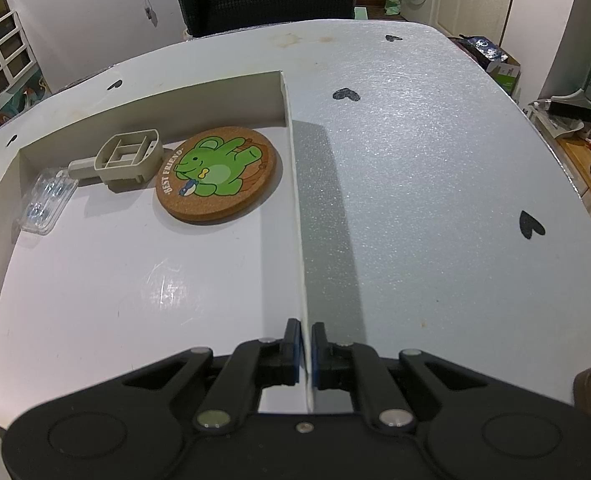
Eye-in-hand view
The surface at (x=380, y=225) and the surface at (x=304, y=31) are 359 mm apart.
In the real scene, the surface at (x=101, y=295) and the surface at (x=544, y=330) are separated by 305 mm, point to point.
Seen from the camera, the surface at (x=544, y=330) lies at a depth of 148 mm.
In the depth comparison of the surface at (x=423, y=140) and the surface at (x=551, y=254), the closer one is the surface at (x=551, y=254).
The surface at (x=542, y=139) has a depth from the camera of 242 mm.
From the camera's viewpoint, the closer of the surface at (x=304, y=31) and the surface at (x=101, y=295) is the surface at (x=101, y=295).
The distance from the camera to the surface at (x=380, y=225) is 200 mm.
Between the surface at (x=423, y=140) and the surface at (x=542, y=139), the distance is 155 mm.
